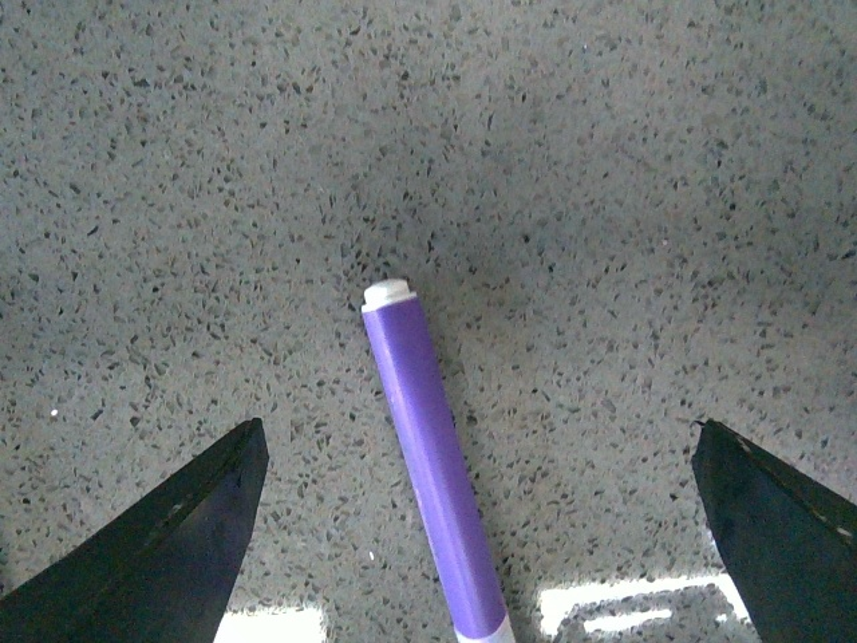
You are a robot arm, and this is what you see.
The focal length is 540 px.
From the viewpoint of this photo, the purple pen near (394, 315) is 136mm away.
The gripper's vertical error to the purple pen near (394, 315), expressed in its own frame, is 5mm up.
The sideways correction needed to align the end effector with the purple pen near (394, 315) is 17mm left.
